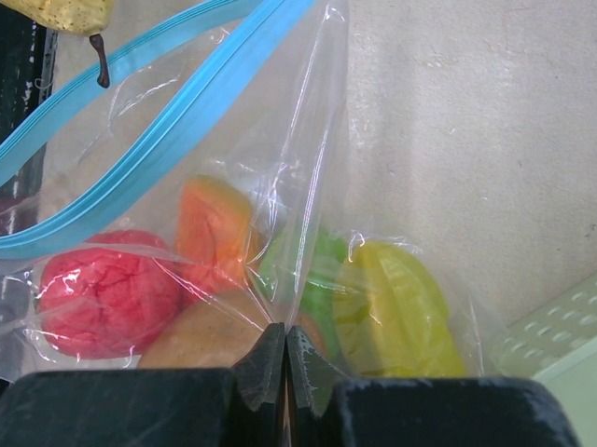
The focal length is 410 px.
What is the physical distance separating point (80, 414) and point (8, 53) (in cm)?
34.4

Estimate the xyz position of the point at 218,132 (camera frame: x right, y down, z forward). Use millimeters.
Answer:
(-52, -59, 263)

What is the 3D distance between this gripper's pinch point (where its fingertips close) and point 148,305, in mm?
77

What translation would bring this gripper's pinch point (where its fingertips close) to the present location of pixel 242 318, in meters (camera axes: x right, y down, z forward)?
(-0.022, 0.006, 0.041)

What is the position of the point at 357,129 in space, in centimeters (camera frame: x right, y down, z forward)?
(3.7, -5.9, 25.7)

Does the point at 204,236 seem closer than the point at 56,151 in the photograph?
Yes

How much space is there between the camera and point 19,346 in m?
0.27

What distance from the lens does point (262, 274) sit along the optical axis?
0.21 m

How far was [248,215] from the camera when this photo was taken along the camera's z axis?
21.7cm

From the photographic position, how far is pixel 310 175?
0.26 meters

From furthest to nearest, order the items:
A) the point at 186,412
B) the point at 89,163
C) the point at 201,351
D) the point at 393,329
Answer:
the point at 89,163
the point at 393,329
the point at 201,351
the point at 186,412

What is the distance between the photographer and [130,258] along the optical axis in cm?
18.8

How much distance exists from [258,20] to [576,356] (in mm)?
173

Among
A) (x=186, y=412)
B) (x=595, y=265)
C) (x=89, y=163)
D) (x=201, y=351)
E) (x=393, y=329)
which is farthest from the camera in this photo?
(x=89, y=163)

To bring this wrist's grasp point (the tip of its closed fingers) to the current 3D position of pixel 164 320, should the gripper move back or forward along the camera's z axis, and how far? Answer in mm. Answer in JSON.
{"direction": "forward", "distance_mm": 45}

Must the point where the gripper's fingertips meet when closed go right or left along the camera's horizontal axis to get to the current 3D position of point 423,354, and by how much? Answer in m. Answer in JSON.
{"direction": "right", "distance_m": 0.065}

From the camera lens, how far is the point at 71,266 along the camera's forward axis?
7.13 inches

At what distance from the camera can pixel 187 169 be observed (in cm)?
26.2

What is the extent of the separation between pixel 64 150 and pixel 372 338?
0.789ft

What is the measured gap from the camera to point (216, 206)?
21.5 centimetres

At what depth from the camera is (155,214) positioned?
257mm

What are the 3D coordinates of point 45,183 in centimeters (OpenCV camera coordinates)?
(-17.8, -2.8, 27.9)

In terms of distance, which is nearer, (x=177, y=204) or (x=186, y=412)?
(x=186, y=412)

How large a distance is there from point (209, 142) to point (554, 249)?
222 mm

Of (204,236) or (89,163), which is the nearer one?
(204,236)

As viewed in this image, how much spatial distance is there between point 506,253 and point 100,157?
0.27m

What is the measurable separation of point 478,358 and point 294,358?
179 millimetres
